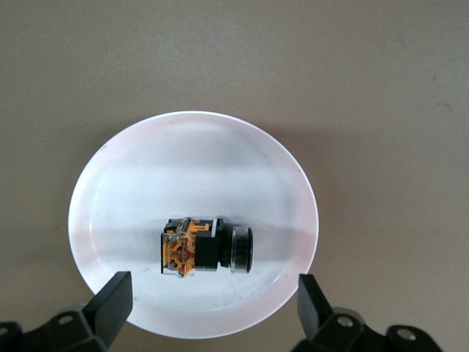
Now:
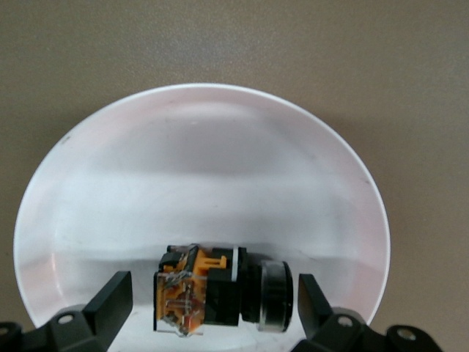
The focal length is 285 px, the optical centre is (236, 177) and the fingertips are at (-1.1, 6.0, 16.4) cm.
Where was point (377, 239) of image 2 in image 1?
[310, 213]
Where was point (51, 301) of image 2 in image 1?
[90, 259]
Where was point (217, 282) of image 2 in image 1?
[202, 238]
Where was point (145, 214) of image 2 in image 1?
[153, 197]
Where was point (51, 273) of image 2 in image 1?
[90, 239]
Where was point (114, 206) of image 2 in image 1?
[132, 192]
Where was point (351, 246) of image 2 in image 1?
[295, 217]
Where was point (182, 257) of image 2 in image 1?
[179, 225]
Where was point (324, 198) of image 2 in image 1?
[275, 183]
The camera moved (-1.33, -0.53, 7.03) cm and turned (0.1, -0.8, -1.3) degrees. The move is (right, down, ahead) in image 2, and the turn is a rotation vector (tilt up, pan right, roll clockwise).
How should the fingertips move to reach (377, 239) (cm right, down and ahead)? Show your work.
In image 1: (310, 213)
Lens distortion: small
Without the rotation = (310, 213) rotated by (-0.1, 0.8, 1.3) degrees = (313, 215)
Parallax in x = 313 - 377 = -64 px
Pixels from centre = 313 - 236 = 77 px
Depth = (focal length * move right - pixels from centre * move ahead) / parallax = (285 * (-1.33) - 77 * 7.03) / (-64) = (-379.05 - 541.31) / (-64) = -920.36 / (-64) = 14.4 cm
Right of the camera = (x - centre x) * depth / focal length = (377 - 236) * 14.4 / 285 = 7.1 cm
Down from the camera = (y - centre y) * depth / focal length = (239 - 177) * 14.4 / 285 = 3.1 cm
From the fingertips = (right, down, depth) - fingertips = (7.1, 3.1, 14.4) - (-1.1, 6.0, 16.4) = (8.2, -2.9, -2.0) cm
If I closed now, would that point be between the fingertips? no
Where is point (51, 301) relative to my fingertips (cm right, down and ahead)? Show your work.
In image 1: (90, 259)
Lens distortion: small
Without the rotation = (90, 259) rotated by (-0.1, 0.8, 1.3) degrees = (93, 256)
Parallax in y = 256 - 301 = -45 px
Pixels from centre = 256 - 177 = 79 px
Depth = (focal length * move down - pixels from centre * move ahead) / parallax = (285 * (-0.53) - 79 * 7.03) / (-45) = (-151.05 - 555.37) / (-45) = -706.42 / (-45) = 15.7 cm
Right of the camera: about -10.3 cm
Down from the camera: about 7.0 cm
From the fingertips = (right, down, depth) - fingertips = (-10.3, 7.0, 15.7) - (-1.1, 6.0, 16.4) = (-9.2, 1.0, -0.7) cm
If I closed now, would that point be between the fingertips? no
